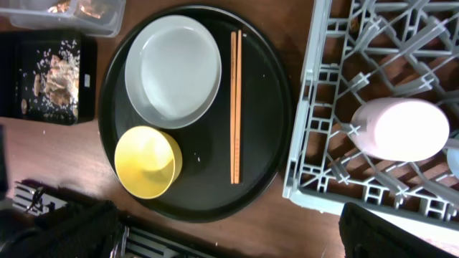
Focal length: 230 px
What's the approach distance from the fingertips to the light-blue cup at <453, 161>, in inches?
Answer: Close to 6.1 in.
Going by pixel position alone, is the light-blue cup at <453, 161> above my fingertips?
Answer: Yes.
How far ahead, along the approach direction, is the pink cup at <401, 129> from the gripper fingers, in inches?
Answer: 4.9 in along the approach axis.
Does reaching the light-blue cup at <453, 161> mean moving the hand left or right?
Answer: I'm going with right.
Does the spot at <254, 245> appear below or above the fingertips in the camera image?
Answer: The spot at <254, 245> appears below the fingertips in the camera image.
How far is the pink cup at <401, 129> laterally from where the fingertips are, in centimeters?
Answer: 16.1 cm right.
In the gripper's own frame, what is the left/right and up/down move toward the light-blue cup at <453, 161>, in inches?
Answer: The gripper should go 10.1 in right and 2.9 in down.
